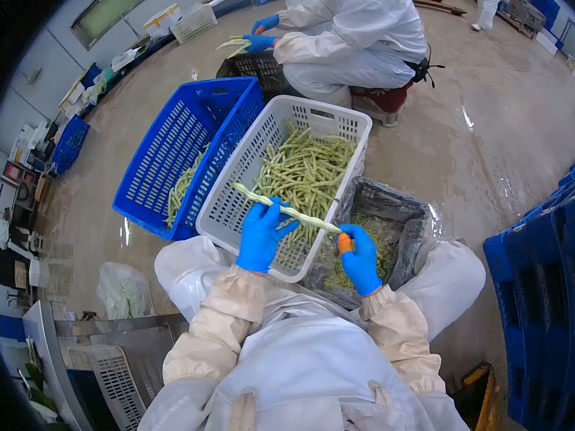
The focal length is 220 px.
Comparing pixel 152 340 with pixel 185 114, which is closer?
pixel 152 340

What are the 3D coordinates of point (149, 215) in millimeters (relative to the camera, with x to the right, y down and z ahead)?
(-633, -9, 866)

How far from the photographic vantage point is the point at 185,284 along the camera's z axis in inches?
17.52

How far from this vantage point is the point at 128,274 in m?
1.007

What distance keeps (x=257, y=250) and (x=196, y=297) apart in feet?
0.670

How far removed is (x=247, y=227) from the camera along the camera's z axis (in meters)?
0.392

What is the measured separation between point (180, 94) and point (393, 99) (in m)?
0.938

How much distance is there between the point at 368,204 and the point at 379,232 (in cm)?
11.8

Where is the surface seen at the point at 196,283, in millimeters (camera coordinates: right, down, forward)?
(-207, 147, 447)

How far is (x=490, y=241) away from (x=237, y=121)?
1.030m

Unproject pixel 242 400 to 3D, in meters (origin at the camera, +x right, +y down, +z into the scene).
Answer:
(-0.053, 0.182, 0.161)

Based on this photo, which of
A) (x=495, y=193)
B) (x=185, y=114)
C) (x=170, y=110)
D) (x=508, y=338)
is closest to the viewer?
(x=508, y=338)

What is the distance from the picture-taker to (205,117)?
1015 mm

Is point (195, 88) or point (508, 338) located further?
point (195, 88)

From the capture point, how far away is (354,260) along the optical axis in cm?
36.6

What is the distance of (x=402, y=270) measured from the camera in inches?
21.96

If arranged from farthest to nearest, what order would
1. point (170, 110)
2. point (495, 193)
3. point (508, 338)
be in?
point (170, 110) → point (495, 193) → point (508, 338)

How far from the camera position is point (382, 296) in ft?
1.118

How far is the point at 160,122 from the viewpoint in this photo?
812 millimetres

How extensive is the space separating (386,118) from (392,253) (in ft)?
2.027

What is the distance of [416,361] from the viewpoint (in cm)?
26.9

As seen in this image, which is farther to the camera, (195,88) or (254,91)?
(195,88)

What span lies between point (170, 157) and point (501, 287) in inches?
60.57
